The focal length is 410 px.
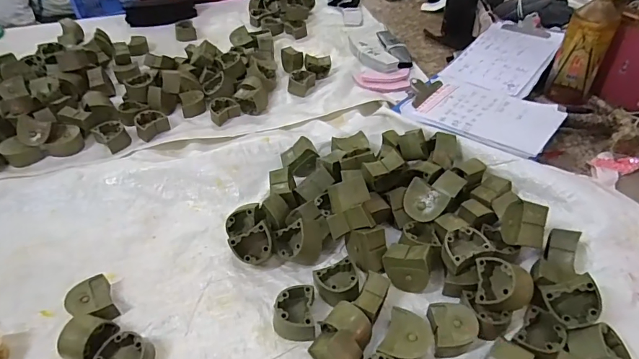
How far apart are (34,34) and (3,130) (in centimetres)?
36.2

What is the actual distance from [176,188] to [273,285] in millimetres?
201

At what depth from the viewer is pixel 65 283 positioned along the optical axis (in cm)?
47.3

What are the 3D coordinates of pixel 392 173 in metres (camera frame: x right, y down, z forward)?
(0.089, -0.007, 0.503)

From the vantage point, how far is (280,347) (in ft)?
1.350

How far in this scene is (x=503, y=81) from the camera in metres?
0.700

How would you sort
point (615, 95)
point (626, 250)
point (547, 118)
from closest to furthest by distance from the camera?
point (626, 250), point (547, 118), point (615, 95)

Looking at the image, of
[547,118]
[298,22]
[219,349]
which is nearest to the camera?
[219,349]

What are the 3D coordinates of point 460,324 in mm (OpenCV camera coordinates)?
(136, 140, 399)

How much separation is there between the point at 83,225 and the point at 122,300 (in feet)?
0.436

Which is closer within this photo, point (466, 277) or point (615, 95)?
point (466, 277)

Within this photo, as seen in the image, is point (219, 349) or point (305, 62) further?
point (305, 62)

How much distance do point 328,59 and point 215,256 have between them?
0.436 m

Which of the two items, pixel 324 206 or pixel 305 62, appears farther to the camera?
pixel 305 62

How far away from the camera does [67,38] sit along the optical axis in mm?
841

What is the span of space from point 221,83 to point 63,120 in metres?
0.245

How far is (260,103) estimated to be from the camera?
2.222ft

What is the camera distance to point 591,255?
0.461 m

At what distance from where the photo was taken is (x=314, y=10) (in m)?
0.990

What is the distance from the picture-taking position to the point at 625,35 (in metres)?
0.638

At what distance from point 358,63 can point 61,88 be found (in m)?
0.526

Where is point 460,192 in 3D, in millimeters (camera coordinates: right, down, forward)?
(171, 15, 501)

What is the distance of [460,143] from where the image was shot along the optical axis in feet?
1.892
